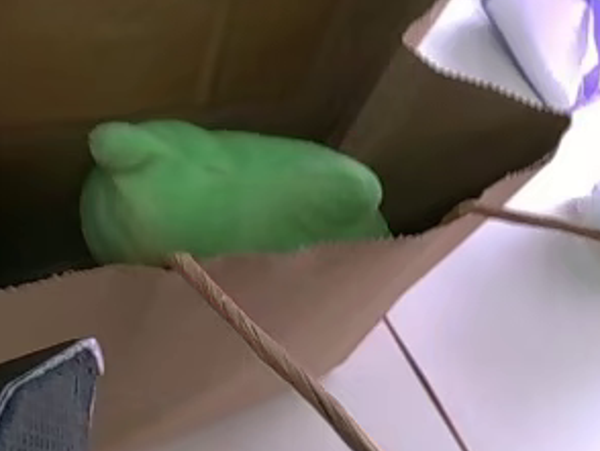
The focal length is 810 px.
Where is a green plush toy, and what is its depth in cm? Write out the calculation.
Location: (176, 186)
Edges: (83, 196), (378, 182)
Apparent size = sqrt((378 - 83)**2 + (196 - 182)**2) = 295 px
Real size ~ 8.6 cm
Distance = focal length * real size / apparent size = 810 * 8.6 / 295 = 23.6 cm
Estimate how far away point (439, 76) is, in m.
0.235
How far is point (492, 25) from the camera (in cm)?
54.3
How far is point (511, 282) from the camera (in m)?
0.423
